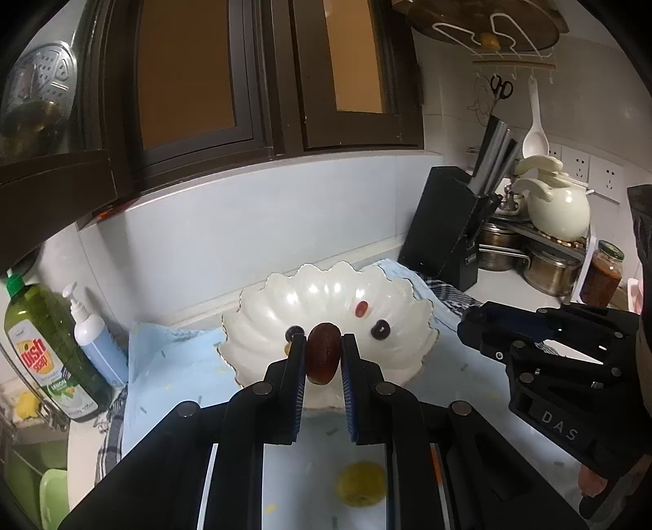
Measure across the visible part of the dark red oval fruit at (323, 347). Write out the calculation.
Actual size ≈ 3.0 cm
Endpoints: (323, 323), (323, 385)
Size in the image = 385 − 323 = 62 px
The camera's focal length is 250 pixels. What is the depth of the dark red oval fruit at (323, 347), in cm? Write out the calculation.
Distance from the camera = focal length × actual size / size in the image = 250 × 3.0 / 62 = 12.1 cm
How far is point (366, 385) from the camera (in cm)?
7.9
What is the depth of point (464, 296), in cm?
40.7
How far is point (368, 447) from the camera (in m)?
0.215
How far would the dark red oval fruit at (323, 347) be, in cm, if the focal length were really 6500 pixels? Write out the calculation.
Distance from the camera = focal length × actual size / size in the image = 6500 × 3.0 / 62 = 314.5 cm
